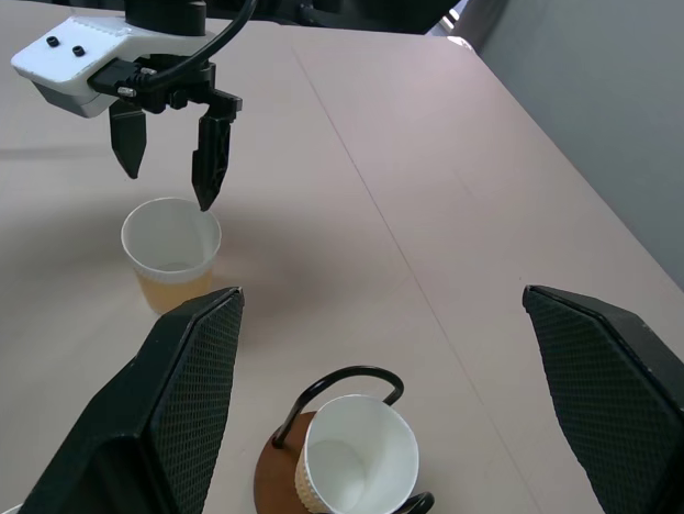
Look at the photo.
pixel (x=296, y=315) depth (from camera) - 0.418 meters
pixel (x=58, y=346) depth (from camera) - 0.342 meters
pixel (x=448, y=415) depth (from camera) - 0.402 meters
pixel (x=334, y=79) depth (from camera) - 0.675 meters
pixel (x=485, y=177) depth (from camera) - 0.640 meters
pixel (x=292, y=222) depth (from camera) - 0.484 meters
